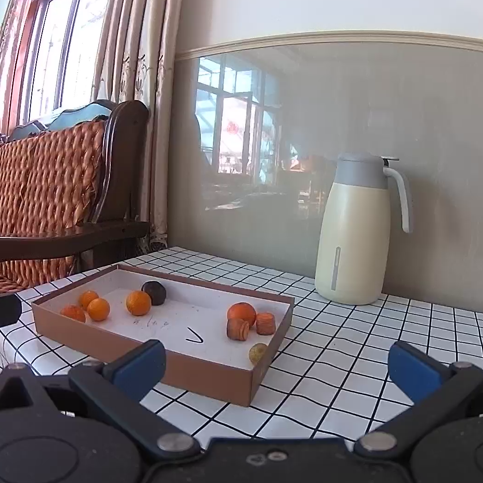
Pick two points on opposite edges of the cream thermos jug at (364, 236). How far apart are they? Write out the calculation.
True size ~ 27.1 cm
Edges: (350, 304), (381, 157)
Size in pixels = sqrt((381 - 350)**2 + (304 - 157)**2) = 150 px
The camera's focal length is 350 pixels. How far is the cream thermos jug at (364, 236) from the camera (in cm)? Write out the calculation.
Depth = focal length * true size / size in pixels = 350 * 27.1 / 150 = 63.2 cm
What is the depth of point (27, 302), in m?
0.48
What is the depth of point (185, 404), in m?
0.33
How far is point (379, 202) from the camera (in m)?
0.59
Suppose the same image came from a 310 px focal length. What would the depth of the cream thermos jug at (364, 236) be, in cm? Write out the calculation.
Depth = focal length * true size / size in pixels = 310 * 27.1 / 150 = 56.0 cm
